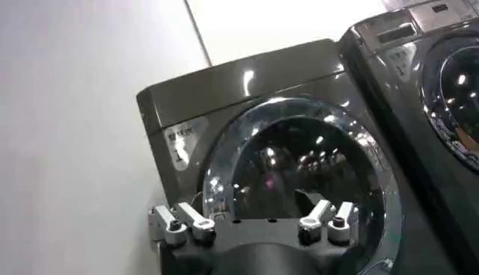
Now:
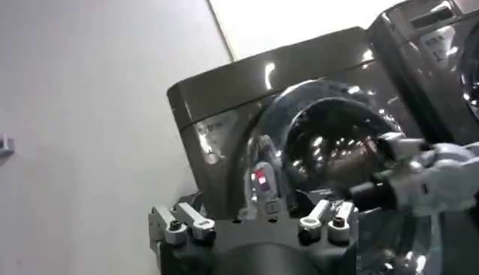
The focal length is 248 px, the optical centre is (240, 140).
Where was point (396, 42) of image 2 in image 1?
[364, 55]
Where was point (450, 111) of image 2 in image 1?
[412, 123]
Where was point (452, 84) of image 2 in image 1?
[414, 97]
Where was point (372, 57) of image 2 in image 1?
[342, 69]
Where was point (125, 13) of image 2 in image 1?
[100, 12]
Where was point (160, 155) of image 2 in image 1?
[133, 159]
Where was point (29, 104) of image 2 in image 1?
out of view
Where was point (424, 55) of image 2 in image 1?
[389, 69]
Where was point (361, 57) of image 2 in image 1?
[333, 68]
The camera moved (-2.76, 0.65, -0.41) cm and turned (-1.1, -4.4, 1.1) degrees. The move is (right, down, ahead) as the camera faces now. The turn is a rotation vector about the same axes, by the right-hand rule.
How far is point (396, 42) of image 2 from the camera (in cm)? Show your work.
In image 1: (364, 55)
Lens distortion: small
With the camera's turn undone = (364, 55) rotated by (1.1, 4.4, -1.1) degrees = (388, 43)
Disparity in x = 388 − 396 = -8 px, too small to triangulate
Depth ≈ 79.9 cm
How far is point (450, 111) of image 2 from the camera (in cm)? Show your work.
In image 1: (412, 123)
Lens distortion: small
With the camera's turn undone = (412, 123) rotated by (1.1, 4.4, -1.1) degrees = (442, 113)
Disparity in x = 442 − 450 = -8 px, too small to triangulate
Depth ≈ 71.9 cm
